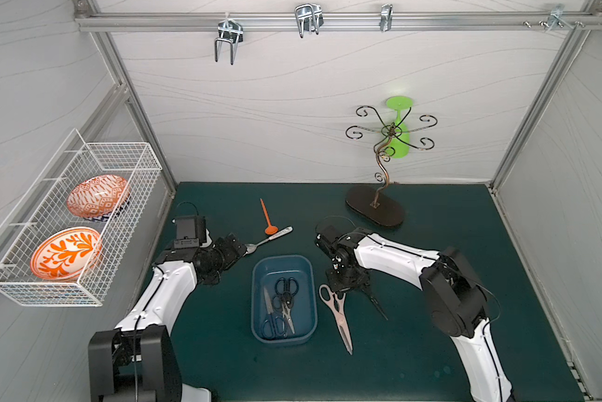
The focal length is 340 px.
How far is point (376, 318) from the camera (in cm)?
92.0
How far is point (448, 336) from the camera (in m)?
0.585
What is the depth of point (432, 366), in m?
0.841
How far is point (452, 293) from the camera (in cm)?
56.1
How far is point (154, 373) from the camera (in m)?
0.433
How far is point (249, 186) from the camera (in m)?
1.230
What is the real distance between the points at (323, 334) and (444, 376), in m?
0.311
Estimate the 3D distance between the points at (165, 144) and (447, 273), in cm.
96.2
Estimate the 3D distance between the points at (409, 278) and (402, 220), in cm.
54.0
